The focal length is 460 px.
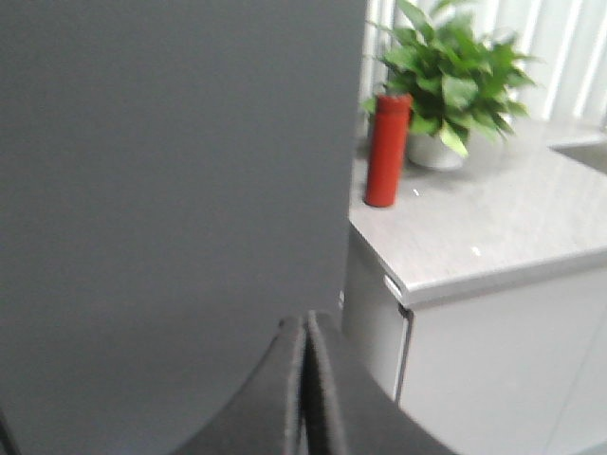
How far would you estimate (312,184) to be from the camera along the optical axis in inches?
21.52

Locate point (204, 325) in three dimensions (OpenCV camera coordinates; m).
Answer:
(-0.126, 0.132, 0.570)

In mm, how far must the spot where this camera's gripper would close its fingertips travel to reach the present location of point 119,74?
392

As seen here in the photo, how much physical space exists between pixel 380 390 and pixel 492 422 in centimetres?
111.3

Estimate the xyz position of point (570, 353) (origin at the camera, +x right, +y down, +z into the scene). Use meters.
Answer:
(0.571, 0.294, 1.016)

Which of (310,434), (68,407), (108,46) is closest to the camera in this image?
(310,434)

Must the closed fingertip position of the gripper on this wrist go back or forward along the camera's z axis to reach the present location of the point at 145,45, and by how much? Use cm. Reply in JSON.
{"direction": "forward", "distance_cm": 30.9}

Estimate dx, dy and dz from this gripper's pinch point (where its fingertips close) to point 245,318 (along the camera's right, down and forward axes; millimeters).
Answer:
(-79, 95, 469)

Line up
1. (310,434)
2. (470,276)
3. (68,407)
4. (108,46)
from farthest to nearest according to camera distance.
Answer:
1. (470,276)
2. (68,407)
3. (108,46)
4. (310,434)

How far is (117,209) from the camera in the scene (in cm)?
48.0

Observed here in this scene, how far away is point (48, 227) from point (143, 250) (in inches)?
3.66

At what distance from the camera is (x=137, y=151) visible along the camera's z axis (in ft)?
1.524

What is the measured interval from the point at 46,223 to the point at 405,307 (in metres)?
0.529

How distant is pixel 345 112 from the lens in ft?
1.719

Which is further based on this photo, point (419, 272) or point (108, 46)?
point (419, 272)

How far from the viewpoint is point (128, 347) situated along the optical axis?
0.544 metres

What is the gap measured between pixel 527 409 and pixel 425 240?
0.526 m

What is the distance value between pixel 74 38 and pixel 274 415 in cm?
42.6

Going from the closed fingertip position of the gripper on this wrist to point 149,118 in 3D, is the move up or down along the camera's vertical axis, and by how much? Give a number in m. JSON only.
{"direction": "up", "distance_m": 0.128}

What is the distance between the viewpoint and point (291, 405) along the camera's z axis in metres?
0.076

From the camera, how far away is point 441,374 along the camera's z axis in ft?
2.908

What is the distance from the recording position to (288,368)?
3.42 inches

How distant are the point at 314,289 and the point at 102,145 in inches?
12.05

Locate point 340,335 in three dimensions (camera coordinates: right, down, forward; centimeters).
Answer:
(0.7, 2.5, 9.9)

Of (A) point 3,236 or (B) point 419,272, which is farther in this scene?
(B) point 419,272

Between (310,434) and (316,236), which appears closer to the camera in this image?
(310,434)

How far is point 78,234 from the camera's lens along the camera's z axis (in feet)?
1.559
